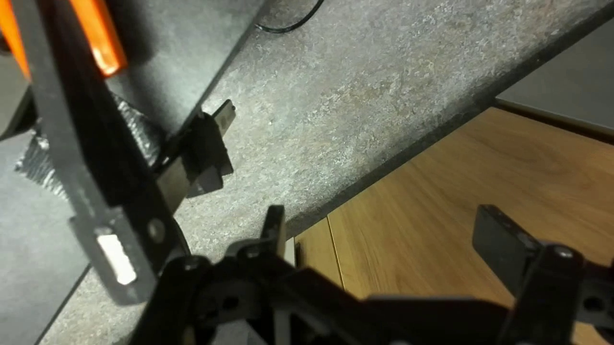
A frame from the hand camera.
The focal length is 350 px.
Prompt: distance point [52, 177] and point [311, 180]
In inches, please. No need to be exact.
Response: I get 32 inches.

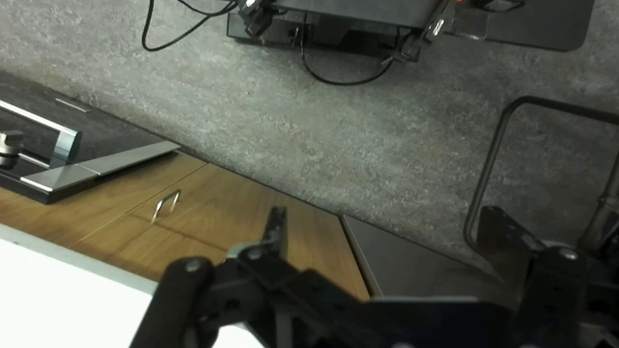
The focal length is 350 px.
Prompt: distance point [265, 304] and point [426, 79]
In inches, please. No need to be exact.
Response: I get 49 inches.

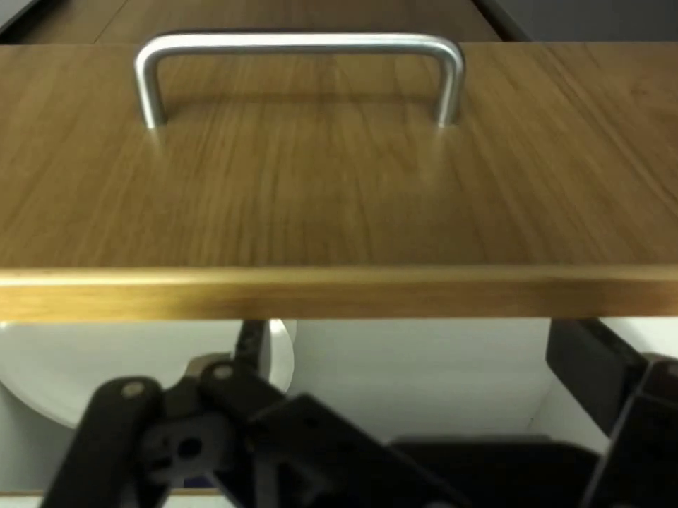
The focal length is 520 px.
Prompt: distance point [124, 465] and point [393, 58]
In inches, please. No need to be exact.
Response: I get 7 inches.

